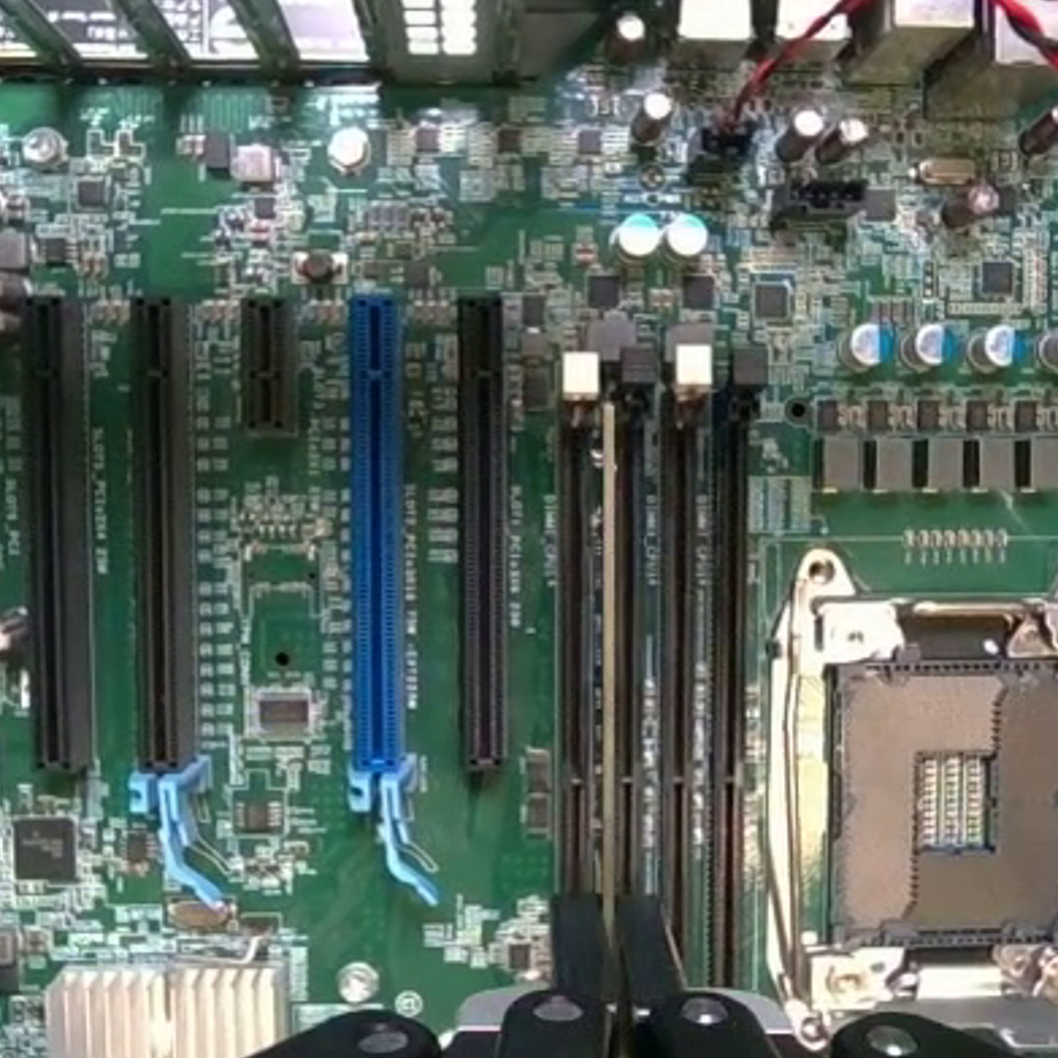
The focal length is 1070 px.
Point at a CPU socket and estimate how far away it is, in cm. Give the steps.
Pixel: (961, 783)
Opposite edges: (951, 596), (951, 1002)
Apparent size = 1002 - 596 = 406 px
Real size ≈ 8.3 cm
Depth = focal length × real size / apparent size = 1070 × 8.3 / 406 = 21.9 cm
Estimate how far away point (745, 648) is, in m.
0.21
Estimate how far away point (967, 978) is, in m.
0.22
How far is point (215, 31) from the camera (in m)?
0.19
